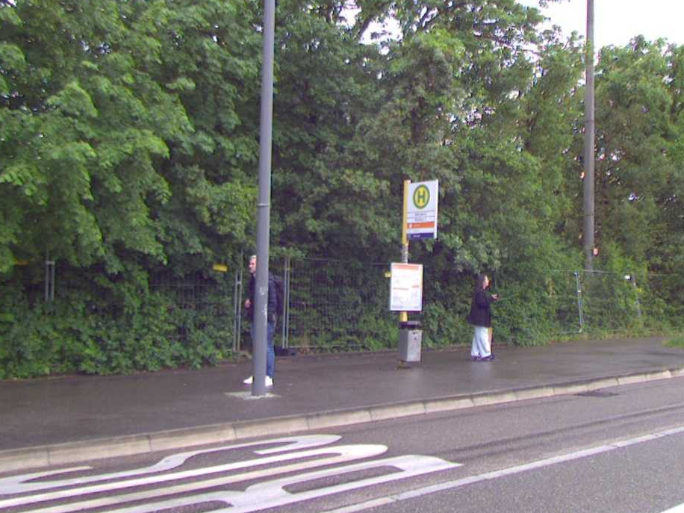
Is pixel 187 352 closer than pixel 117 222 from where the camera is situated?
No

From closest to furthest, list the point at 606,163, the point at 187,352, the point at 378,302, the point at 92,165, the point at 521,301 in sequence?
the point at 92,165 → the point at 187,352 → the point at 378,302 → the point at 521,301 → the point at 606,163

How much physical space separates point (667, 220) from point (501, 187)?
32.4ft

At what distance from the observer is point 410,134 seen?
15338 mm

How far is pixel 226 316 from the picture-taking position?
14184mm

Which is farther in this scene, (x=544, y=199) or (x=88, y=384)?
(x=544, y=199)

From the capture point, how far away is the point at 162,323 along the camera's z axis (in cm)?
1326

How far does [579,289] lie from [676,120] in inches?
457

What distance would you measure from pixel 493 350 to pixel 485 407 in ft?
22.6

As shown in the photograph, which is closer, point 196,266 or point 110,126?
point 110,126

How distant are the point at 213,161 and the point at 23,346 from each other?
515 centimetres

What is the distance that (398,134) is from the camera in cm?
1494

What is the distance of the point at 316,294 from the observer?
16.6 meters

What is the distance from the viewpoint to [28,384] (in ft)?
37.4

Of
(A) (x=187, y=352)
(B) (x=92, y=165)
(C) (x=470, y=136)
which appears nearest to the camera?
(B) (x=92, y=165)

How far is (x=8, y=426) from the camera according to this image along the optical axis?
25.2 ft

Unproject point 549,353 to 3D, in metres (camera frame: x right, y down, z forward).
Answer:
(4.59, 2.06, 16.14)

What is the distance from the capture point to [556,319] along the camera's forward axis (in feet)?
71.1

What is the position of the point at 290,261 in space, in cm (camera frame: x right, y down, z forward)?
(-115, 11, 1660)

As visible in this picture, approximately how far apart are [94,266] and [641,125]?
23.5m

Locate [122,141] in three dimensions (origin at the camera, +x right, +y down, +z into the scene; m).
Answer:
(-3.11, -1.57, 10.74)

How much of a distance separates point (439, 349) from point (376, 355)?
238 cm

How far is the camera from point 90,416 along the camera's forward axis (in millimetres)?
8272
